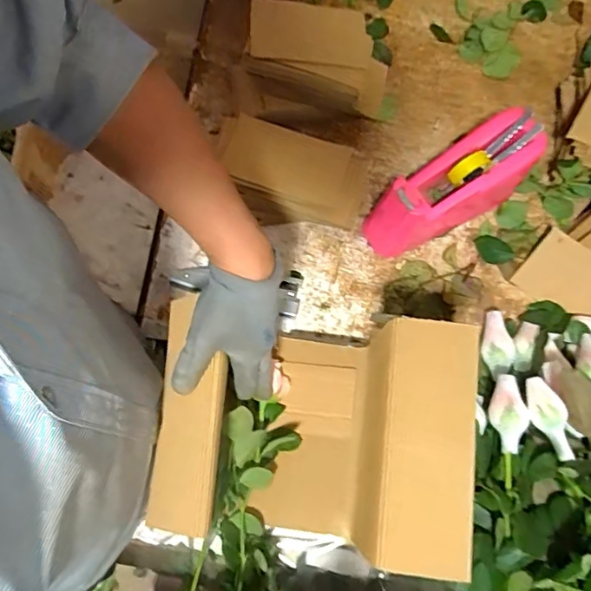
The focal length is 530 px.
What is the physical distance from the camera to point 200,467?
456 millimetres

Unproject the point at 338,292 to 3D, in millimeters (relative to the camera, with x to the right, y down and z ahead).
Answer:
(53, -3, 658)

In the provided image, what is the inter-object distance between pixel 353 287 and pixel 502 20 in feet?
1.416

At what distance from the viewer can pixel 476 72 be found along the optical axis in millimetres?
750

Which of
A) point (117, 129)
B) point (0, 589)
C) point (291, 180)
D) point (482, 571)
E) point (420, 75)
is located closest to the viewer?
point (0, 589)

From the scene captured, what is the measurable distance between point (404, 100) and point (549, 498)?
511 mm

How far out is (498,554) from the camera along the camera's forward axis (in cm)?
50.6

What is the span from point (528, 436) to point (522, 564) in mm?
130

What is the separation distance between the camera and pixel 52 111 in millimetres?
370

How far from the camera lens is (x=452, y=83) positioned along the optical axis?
74.1cm

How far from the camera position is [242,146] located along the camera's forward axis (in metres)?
0.613

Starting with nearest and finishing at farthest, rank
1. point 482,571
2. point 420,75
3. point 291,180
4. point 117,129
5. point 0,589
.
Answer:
point 0,589, point 117,129, point 482,571, point 291,180, point 420,75

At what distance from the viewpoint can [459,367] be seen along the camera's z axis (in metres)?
0.441

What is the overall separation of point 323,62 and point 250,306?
1.069 ft

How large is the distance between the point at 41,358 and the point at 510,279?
0.566m

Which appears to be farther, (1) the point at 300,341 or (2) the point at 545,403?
(1) the point at 300,341

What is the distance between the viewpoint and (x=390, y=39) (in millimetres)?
747

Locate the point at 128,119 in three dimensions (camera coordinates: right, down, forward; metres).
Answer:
(-0.123, -0.129, 0.391)

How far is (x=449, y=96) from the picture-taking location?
72.9cm

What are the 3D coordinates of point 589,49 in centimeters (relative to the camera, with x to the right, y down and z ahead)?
(38.6, -32.2, 74.1)

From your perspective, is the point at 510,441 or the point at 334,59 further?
the point at 334,59

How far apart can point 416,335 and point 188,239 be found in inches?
12.54
